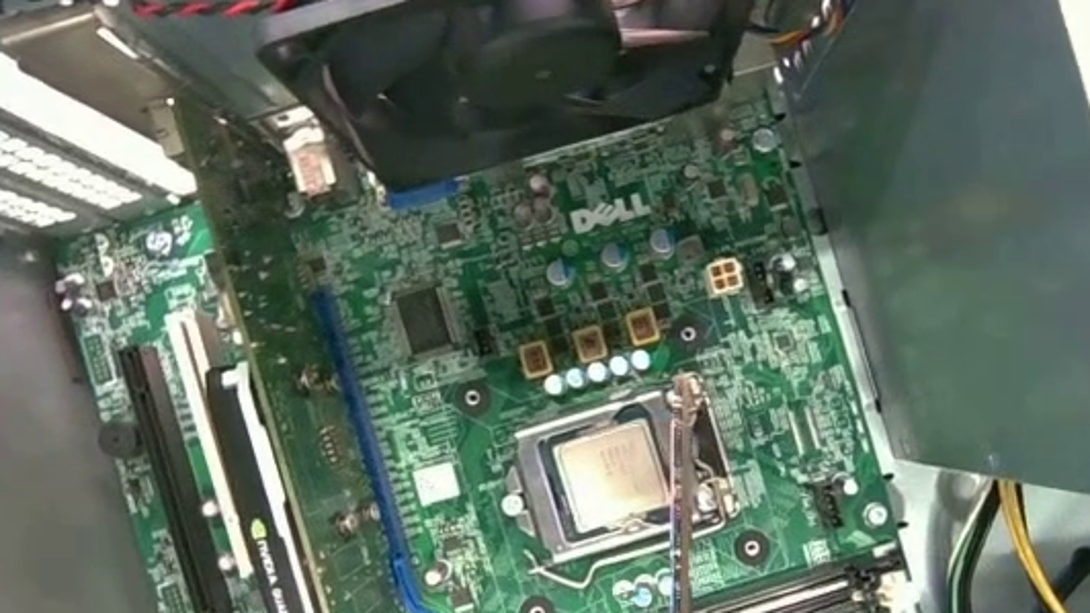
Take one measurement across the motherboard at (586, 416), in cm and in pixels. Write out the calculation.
Real size ≈ 24.3 cm
Endpoints: (137, 526), (846, 354)
Apparent size = sqrt((846 - 137)^2 + (526 - 354)^2) = 730 px
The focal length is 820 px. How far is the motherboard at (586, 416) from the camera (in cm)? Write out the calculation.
Distance = focal length * real size / apparent size = 820 * 24.3 / 730 = 27.3 cm
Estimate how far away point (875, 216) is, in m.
0.238
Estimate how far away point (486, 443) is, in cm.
27.1
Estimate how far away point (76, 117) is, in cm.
19.5
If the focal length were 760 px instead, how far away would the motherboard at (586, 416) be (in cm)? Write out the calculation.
Distance = focal length * real size / apparent size = 760 * 24.3 / 730 = 25.3 cm
